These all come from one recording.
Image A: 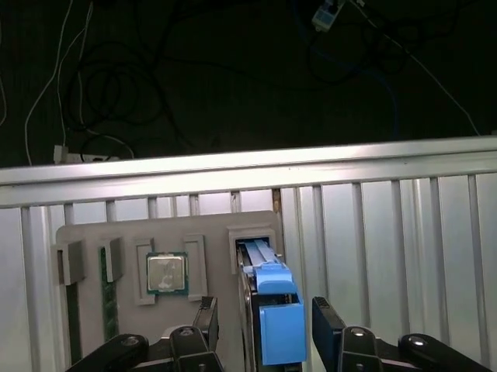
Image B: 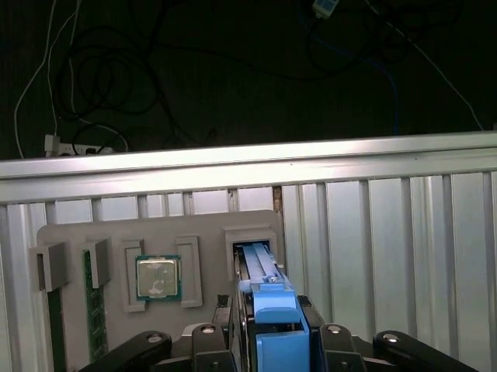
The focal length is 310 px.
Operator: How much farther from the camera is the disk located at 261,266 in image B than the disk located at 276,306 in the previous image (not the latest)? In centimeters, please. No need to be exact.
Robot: 4
